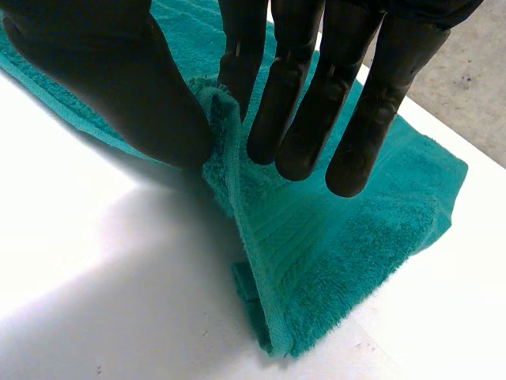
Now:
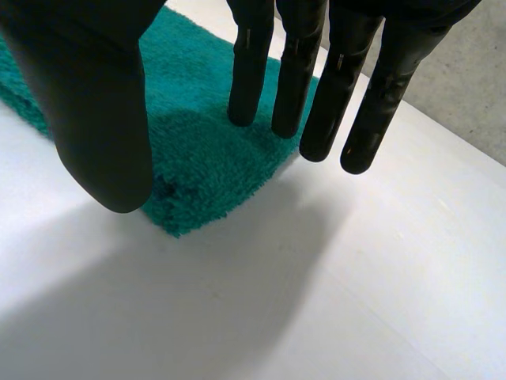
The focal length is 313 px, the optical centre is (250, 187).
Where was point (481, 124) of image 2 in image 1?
out of view
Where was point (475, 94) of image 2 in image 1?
out of view
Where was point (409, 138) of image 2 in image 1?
[469, 183]
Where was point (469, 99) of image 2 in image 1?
out of view
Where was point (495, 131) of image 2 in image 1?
out of view
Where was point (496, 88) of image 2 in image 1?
out of view
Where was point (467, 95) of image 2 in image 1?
out of view
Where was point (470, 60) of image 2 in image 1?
out of view
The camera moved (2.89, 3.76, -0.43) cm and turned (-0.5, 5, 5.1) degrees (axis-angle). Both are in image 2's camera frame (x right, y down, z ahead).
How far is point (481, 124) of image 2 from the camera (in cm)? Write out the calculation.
Same point in image 1: out of view, so can't triangulate
Depth: about 53.9 cm
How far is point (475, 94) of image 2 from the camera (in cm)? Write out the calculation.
Same point in image 1: out of view, so can't triangulate
Depth: about 52.9 cm
